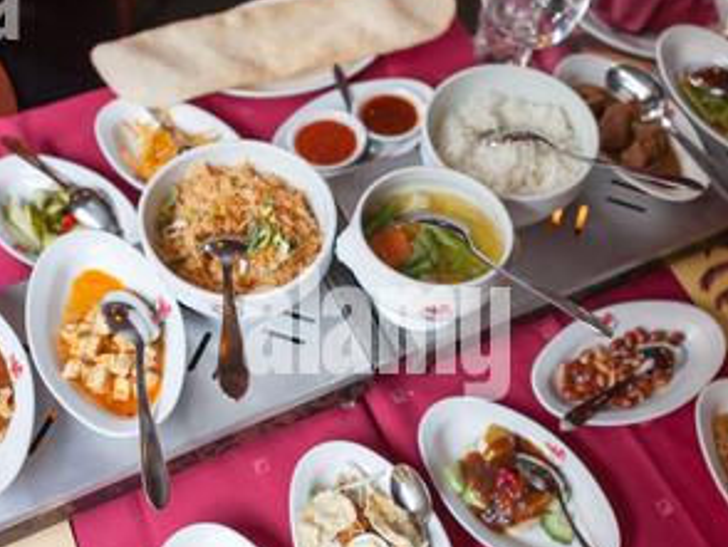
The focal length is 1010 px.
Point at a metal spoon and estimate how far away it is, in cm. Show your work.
Position in the image: (593, 159)
Edge pixels: (486, 132), (704, 189)
Span in pixels = √((704 - 486)² + (189 - 132)²) = 225 px
True span ≈ 21.2 cm
Depth = focal length × true span / span in pixels = 1010 × 21.2 / 225 = 95.2 cm
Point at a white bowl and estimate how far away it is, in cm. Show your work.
Position in the image: (55, 300)
Edge pixels: (68, 236), (137, 434)
Span in pixels = √((137 - 68)² + (434 - 236)²) = 210 px
True span ≈ 17.9 cm
Depth = focal length × true span / span in pixels = 1010 × 17.9 / 210 = 86.1 cm
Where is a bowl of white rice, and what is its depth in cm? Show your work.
Position in the image: (513, 159)
Edge pixels: (434, 95), (588, 176)
Span in pixels = √((588 - 434)² + (176 - 95)²) = 174 px
True span ≈ 16.6 cm
Depth = focal length × true span / span in pixels = 1010 × 16.6 / 174 = 96.4 cm
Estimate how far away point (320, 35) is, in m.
1.069
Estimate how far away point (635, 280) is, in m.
1.007
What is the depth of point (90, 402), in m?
0.811
